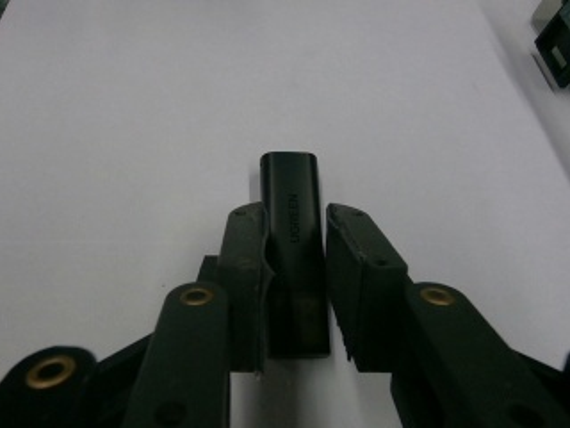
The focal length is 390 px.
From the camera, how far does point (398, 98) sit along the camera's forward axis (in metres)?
0.157

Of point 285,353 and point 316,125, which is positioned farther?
point 316,125

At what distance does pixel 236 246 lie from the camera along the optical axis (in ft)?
0.260

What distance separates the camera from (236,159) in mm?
133

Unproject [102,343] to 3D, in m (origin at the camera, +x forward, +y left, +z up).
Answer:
(0.098, 0.048, -0.034)

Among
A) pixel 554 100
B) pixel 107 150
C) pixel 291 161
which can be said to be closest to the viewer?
pixel 291 161

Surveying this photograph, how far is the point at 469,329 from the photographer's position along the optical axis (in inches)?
2.44

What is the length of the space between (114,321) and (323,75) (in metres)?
0.120

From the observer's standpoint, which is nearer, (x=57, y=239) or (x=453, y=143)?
(x=57, y=239)

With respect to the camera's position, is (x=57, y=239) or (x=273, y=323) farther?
(x=57, y=239)

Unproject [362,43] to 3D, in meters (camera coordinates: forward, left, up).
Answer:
(0.173, -0.034, 0.075)

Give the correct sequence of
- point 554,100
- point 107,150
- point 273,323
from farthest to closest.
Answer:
point 554,100
point 107,150
point 273,323

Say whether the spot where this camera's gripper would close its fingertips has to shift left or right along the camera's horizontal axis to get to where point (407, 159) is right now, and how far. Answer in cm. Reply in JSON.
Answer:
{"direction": "right", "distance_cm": 4.1}

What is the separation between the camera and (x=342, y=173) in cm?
13.5

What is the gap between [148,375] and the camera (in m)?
0.050

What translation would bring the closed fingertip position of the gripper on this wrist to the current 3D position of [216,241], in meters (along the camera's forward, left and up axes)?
(0.004, 0.023, 0.000)

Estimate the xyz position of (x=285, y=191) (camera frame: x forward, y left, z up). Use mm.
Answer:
(103, 0, 6)

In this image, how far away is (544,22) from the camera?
0.183 m

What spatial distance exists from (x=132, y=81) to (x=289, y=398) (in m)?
0.126

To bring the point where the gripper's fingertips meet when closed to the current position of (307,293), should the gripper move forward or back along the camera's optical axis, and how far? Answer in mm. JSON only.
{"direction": "back", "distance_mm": 24}

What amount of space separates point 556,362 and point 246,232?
0.307 ft

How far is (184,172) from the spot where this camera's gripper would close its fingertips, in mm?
45

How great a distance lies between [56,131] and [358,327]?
12.1 cm

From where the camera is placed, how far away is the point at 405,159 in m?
0.141

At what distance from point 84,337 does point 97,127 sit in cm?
7.4

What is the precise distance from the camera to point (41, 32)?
156 millimetres

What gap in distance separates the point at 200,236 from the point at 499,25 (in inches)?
6.92
